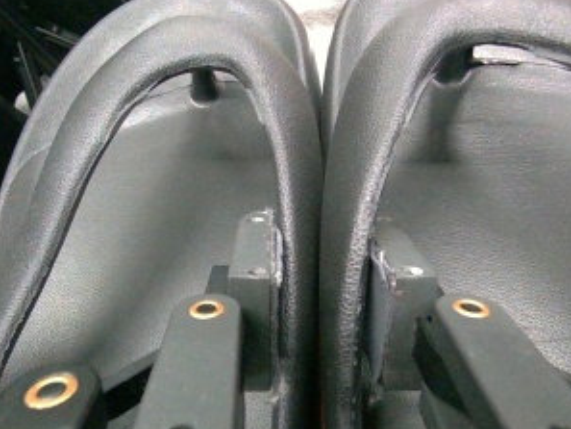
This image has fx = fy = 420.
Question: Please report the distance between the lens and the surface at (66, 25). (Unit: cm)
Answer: approximately 104.4 cm

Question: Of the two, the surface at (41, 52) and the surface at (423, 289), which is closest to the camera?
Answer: the surface at (423, 289)

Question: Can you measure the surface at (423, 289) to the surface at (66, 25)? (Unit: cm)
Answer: approximately 122.9 cm

